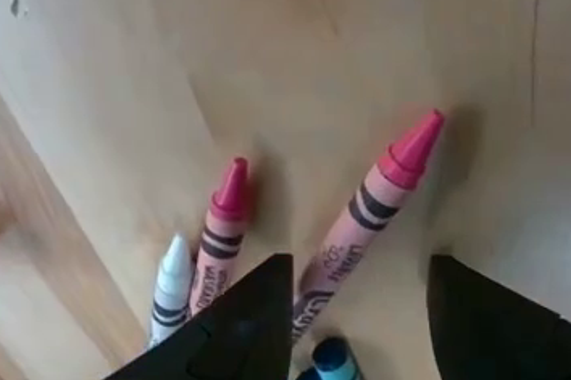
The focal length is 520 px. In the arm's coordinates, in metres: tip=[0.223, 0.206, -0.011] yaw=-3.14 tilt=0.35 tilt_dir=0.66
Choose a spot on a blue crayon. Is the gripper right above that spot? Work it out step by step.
Blue crayon: at (334, 359)
Going straight down, the gripper lands at: (367, 276)
Error right in the image ≈ -0.006 m
Error up in the image ≈ -0.025 m
Image right, in the arm's axes = (cos(yaw), sin(yaw)) = (cos(-3.14), sin(-3.14)) = (-1.000, -0.002)
Image up, in the arm's axes = (-sin(yaw), cos(yaw)) = (0.002, -1.000)
Move = error right · image right + error up · image up = -0.006 · (-1.000, -0.002) + (-0.025) · (0.002, -1.000) = (0.006, 0.025) m
New position = tip + move = (0.223, 0.206) + (0.006, 0.025) = (0.229, 0.231) m
Length of the move = √(0.006² + 0.025²) = 0.026 m
Lined up (within 0.02 m)? 0.026 ≥ 0.02, so no
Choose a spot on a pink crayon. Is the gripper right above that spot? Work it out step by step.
Pink crayon: at (226, 211)
Going straight down, the gripper lands at: (367, 276)
Error right in the image ≈ -0.028 m
Error up in the image ≈ 0.016 m
Image right, in the arm's axes = (cos(yaw), sin(yaw)) = (cos(-3.14), sin(-3.14)) = (-1.000, -0.002)
Image up, in the arm's axes = (-sin(yaw), cos(yaw)) = (0.002, -1.000)
Move = error right · image right + error up · image up = -0.028 · (-1.000, -0.002) + 0.016 · (0.002, -1.000) = (0.028, -0.016) m
New position = tip + move = (0.223, 0.206) + (0.028, -0.016) = (0.251, 0.190) m
Length of the move = √(0.028² + (-0.016)²) = 0.032 m
Lined up (within 0.02 m)? 0.032 ≥ 0.02, so no
